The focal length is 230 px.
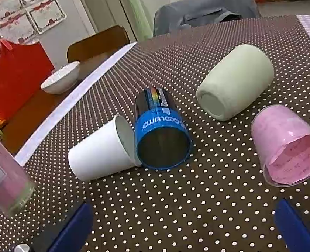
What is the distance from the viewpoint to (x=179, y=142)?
26.8cm

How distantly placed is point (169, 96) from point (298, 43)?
1.136ft

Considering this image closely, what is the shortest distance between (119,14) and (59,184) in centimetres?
239.6

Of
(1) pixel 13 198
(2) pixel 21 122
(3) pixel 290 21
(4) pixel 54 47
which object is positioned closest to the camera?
(1) pixel 13 198

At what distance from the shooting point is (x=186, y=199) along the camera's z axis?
23.8 centimetres

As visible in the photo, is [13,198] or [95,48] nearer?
[13,198]

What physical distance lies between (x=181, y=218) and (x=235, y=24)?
25.96 inches

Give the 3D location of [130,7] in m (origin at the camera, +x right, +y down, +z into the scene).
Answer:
(-0.298, -1.305, 2.268)

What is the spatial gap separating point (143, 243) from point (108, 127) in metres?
0.14

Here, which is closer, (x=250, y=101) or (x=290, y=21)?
(x=250, y=101)

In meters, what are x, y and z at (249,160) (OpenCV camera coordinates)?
(0.108, 0.039, 0.243)

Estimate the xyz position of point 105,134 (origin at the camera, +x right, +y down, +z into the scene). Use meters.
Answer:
(-0.062, 0.011, 0.280)

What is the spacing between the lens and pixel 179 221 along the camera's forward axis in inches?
8.64

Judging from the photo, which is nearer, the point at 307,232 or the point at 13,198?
the point at 307,232

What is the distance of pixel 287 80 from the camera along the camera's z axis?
0.33m

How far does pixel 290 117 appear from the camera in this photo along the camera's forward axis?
192 mm

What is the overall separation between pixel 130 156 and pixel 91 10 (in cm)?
250.5

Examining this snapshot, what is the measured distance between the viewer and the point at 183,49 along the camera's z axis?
0.61 metres

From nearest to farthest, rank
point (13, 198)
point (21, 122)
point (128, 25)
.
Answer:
point (13, 198)
point (21, 122)
point (128, 25)

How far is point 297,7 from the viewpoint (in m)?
2.93

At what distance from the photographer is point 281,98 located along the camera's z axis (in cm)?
30.1

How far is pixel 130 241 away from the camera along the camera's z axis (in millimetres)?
220

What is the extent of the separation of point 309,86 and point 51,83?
81.3 centimetres
